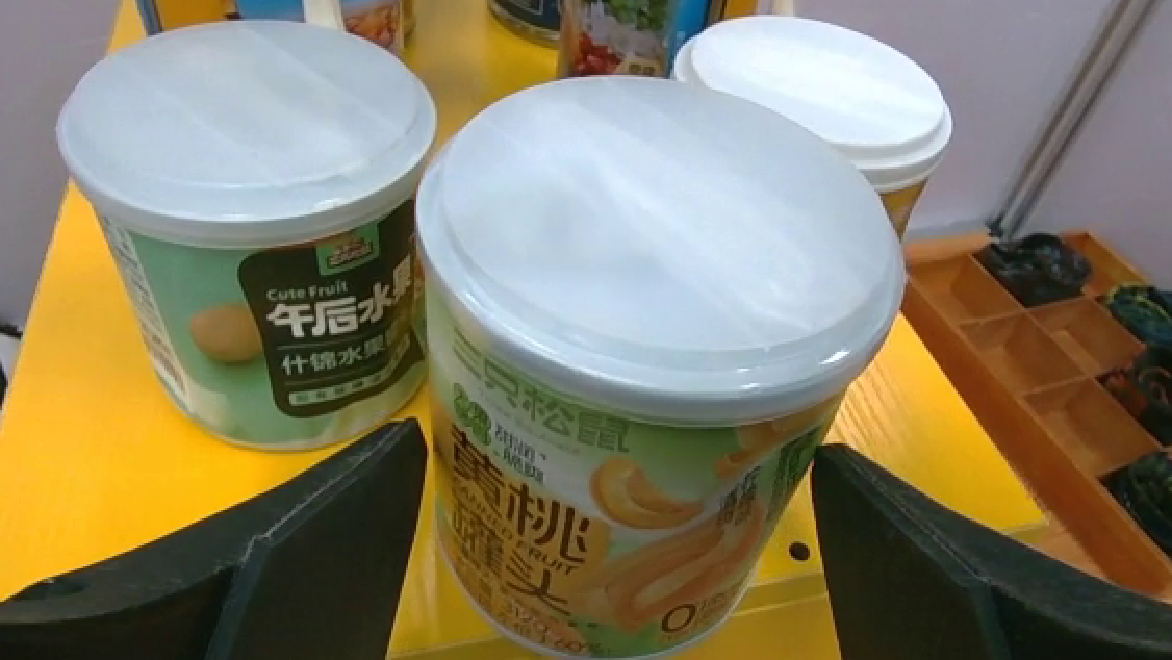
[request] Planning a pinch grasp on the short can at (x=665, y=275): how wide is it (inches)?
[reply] about 2.6 inches
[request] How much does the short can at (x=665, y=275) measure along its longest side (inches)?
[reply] about 4.1 inches
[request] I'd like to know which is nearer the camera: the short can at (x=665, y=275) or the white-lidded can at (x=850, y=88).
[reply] the short can
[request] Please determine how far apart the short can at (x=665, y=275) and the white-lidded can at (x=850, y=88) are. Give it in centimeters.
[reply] about 10.0 centimeters
